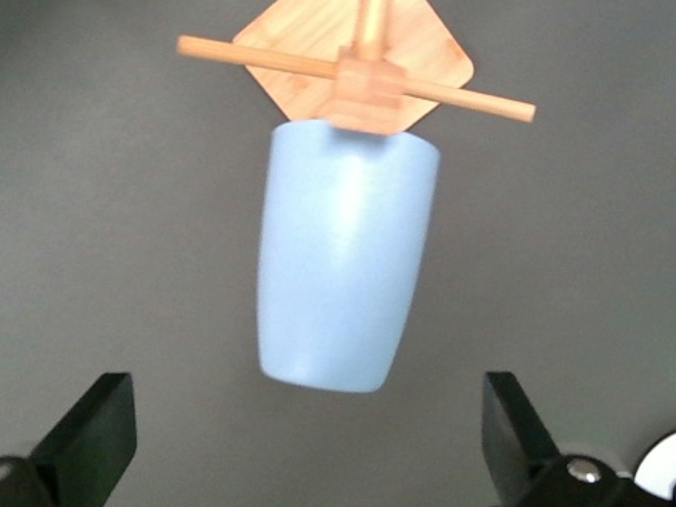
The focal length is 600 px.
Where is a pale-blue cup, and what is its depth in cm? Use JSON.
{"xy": [347, 200], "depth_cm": 23.4}
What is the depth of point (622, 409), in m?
0.630
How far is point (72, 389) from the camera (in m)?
0.629
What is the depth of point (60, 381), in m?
0.627
